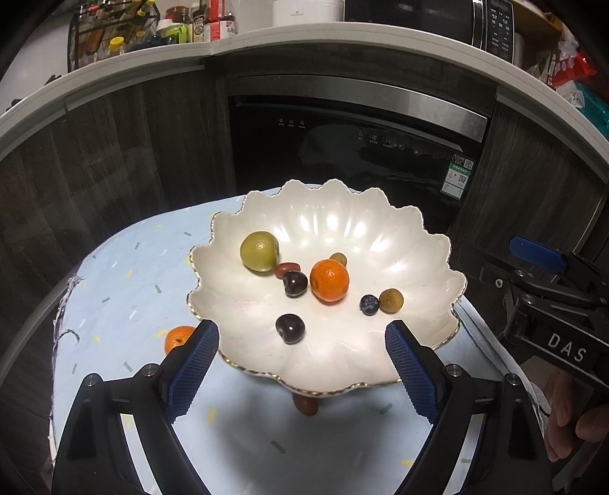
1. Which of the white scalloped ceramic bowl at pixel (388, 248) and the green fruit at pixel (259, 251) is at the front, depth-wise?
the green fruit
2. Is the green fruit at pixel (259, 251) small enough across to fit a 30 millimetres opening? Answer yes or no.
no
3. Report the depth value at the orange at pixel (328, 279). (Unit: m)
0.233 metres
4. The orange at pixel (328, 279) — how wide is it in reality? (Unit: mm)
41 millimetres
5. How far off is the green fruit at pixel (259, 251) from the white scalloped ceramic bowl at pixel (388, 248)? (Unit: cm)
16.9 centimetres
